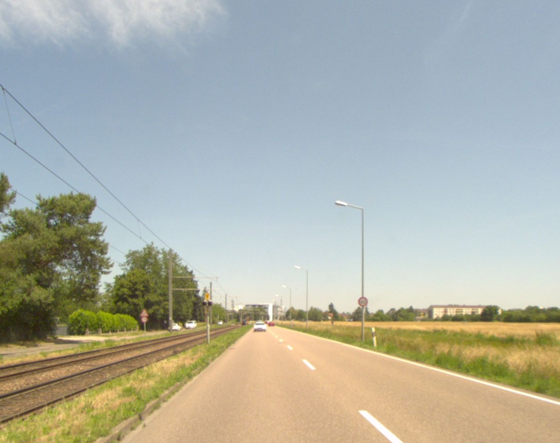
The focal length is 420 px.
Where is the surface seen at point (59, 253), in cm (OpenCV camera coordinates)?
(-1723, 243, 3204)

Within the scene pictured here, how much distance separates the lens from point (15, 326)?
103 ft

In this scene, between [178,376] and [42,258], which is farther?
[42,258]

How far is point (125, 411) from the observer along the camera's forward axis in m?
6.44

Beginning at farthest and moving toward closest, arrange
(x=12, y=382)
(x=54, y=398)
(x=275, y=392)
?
(x=12, y=382)
(x=54, y=398)
(x=275, y=392)

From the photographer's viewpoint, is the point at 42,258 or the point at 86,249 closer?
the point at 42,258

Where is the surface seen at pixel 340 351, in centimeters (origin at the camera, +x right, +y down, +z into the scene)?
(295, 633, 1982)

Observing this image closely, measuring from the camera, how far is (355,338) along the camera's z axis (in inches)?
1190

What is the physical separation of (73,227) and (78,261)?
2.68 meters

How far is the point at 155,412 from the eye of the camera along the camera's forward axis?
6.73 meters

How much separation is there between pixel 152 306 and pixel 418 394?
62.3m

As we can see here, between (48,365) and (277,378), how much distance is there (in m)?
12.0

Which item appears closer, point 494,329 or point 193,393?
point 193,393

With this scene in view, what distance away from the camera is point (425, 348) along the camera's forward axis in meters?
17.5

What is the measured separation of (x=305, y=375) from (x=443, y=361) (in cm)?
462

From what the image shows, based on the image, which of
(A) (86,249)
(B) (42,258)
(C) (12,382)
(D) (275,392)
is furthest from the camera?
(A) (86,249)

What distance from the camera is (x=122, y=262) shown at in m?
77.2

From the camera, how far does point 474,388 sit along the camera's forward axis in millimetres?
9168

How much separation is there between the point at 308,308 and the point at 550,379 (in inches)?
1793

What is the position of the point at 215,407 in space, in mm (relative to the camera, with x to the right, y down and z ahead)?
(-1236, 3503, 7371)

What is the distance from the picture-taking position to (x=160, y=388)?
8.88 m

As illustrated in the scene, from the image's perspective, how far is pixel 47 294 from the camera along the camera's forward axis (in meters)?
29.6

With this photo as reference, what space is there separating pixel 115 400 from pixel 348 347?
17.4 m
